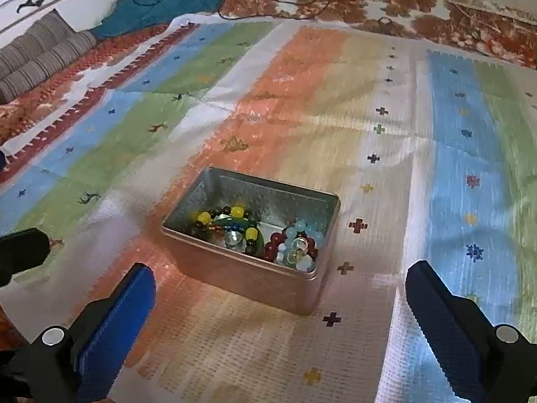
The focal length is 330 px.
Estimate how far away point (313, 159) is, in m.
0.43
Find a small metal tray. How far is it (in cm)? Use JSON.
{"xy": [276, 284], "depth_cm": 25.5}
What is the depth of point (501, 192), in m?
0.37
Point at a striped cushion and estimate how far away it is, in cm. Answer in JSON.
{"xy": [65, 53], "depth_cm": 72.2}
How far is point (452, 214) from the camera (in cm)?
35.2
